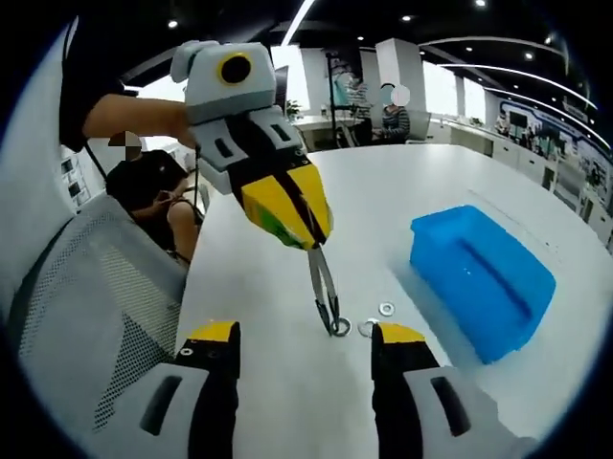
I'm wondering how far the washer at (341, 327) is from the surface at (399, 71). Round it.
approx. 174 inches
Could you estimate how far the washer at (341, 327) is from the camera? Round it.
approx. 6 inches
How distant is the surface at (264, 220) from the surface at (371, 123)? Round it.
approx. 94 inches
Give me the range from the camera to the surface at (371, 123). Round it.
approx. 79 inches
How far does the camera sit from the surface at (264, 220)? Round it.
approx. 4 inches
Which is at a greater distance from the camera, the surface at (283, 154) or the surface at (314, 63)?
the surface at (314, 63)
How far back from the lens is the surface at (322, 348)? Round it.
approx. 6 inches
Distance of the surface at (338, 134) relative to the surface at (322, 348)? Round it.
approx. 92 inches
